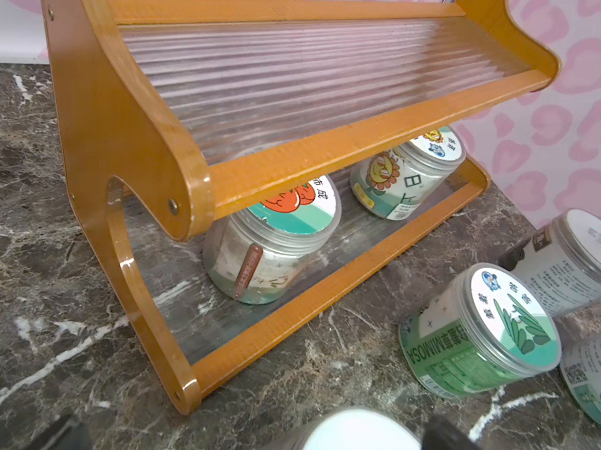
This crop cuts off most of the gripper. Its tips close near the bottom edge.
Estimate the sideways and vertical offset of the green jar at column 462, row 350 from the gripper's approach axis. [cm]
Right 16.4 cm, then down 10.7 cm.
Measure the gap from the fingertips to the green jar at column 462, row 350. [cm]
24.0 cm.
